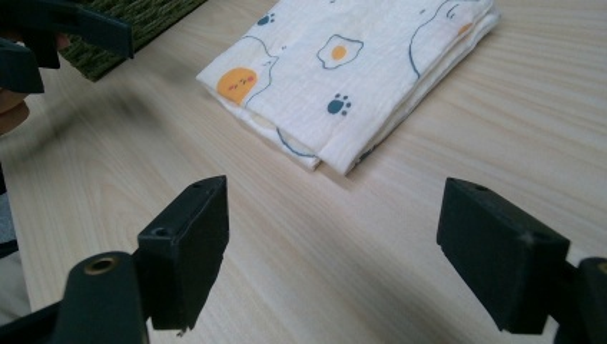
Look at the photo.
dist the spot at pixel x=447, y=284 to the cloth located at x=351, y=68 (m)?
0.134 metres.

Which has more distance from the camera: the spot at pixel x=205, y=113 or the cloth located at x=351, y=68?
The spot at pixel x=205, y=113.

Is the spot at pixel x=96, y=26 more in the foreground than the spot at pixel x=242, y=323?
No.

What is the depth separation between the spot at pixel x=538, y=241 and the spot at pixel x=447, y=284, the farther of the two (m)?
0.066 metres.

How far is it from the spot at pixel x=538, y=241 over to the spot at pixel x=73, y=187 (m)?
0.288 metres.

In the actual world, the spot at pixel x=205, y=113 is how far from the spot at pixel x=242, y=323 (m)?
0.156 metres.

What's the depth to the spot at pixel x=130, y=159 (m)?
0.237 metres.

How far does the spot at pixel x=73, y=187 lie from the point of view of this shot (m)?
0.240 metres.

